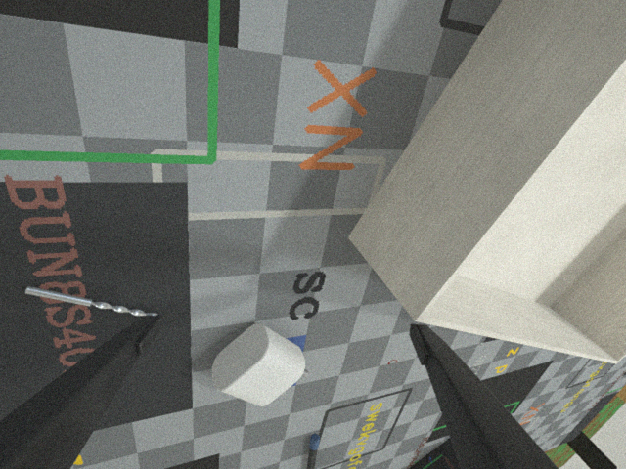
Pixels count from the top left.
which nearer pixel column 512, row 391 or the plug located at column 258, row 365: the plug located at column 258, row 365
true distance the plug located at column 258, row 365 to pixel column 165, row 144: 11.7 centimeters
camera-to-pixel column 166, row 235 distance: 15.4 centimeters
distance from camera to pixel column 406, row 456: 39.6 centimeters
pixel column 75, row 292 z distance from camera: 15.3 centimeters
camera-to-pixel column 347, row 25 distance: 13.4 centimeters
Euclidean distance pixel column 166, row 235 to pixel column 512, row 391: 42.1 centimeters
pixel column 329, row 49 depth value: 13.6 centimeters
